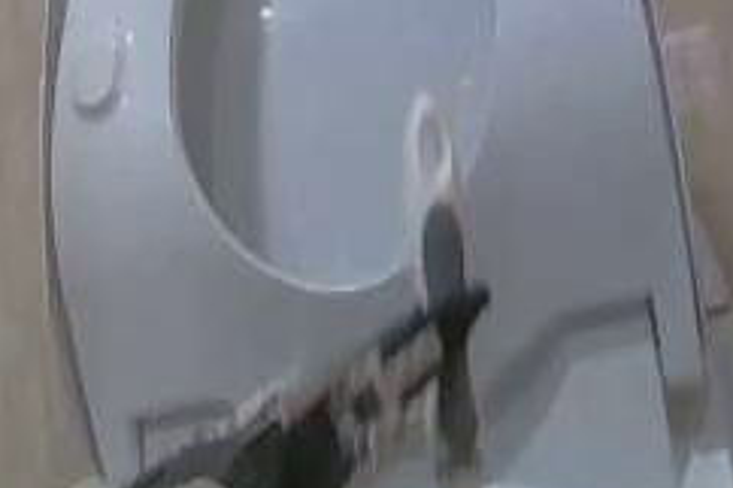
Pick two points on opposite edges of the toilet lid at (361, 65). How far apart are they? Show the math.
True size ≈ 37.0 cm
Endpoints: (47, 107), (654, 26)
Apparent size = √((654 - 47)² + (107 - 26)²) = 612 px
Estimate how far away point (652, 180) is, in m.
0.517
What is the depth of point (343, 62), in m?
0.645
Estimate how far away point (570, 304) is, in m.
0.532
